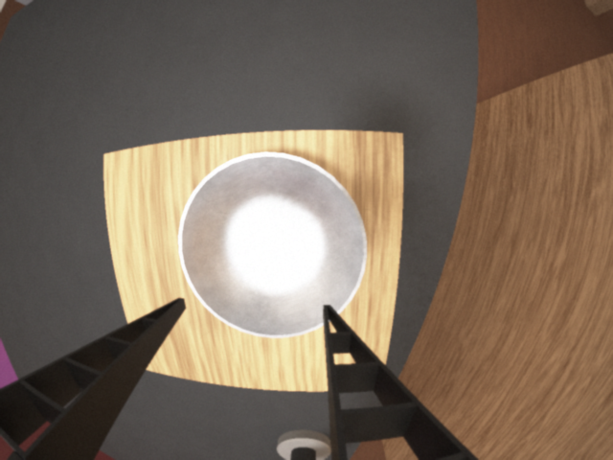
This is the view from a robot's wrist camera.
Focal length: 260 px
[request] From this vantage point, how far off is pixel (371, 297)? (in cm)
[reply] Looks like 28.2 cm.
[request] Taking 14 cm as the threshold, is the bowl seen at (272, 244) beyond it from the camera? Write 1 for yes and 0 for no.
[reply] 1
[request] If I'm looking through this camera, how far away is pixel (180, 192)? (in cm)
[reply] 26.5 cm, roughly.
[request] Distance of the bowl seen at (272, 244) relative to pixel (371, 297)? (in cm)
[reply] I'd say 12.5 cm.
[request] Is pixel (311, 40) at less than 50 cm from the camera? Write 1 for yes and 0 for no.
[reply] 1
